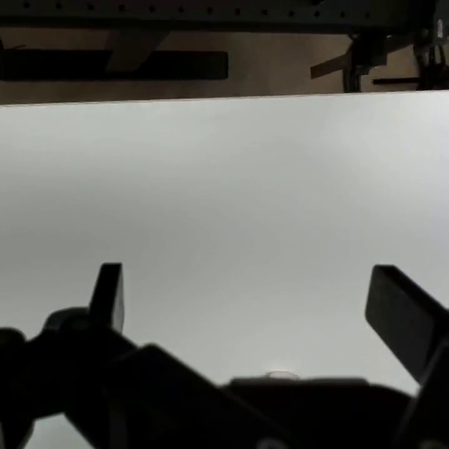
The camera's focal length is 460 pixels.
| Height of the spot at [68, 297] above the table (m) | 0.000 |
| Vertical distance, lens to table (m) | 0.536 |
